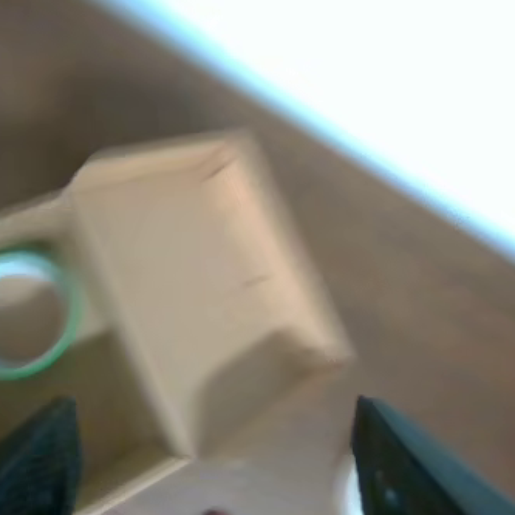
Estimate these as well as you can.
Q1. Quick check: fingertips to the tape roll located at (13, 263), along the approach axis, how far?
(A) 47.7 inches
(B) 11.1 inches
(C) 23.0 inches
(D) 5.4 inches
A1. (B) 11.1 inches

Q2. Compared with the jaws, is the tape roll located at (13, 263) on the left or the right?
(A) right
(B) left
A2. (B) left

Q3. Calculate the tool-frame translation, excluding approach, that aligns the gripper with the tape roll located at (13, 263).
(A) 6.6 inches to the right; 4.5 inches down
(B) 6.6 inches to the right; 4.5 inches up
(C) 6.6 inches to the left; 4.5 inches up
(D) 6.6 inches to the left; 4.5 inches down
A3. (D) 6.6 inches to the left; 4.5 inches down

